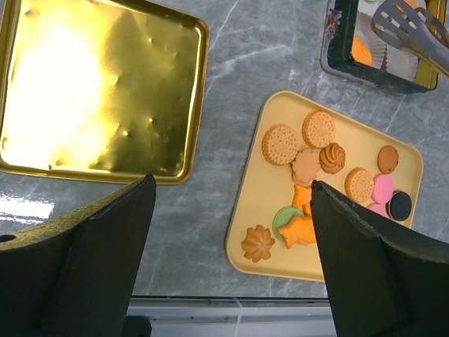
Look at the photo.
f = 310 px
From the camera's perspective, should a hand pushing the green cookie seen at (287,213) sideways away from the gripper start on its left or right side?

left

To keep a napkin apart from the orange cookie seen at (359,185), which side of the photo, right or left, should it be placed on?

left

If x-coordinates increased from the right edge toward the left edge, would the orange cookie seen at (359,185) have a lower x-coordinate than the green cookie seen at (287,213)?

yes

